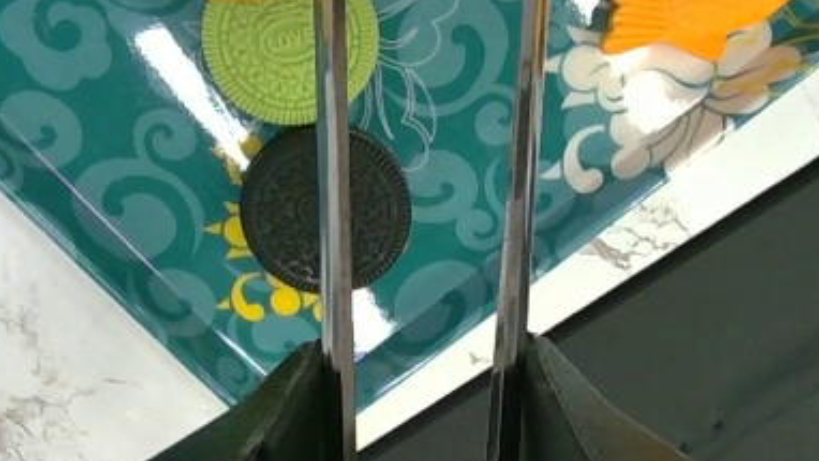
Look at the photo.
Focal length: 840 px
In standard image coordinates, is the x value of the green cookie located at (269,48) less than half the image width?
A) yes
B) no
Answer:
A
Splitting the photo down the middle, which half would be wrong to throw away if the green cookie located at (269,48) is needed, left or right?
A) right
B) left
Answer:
B
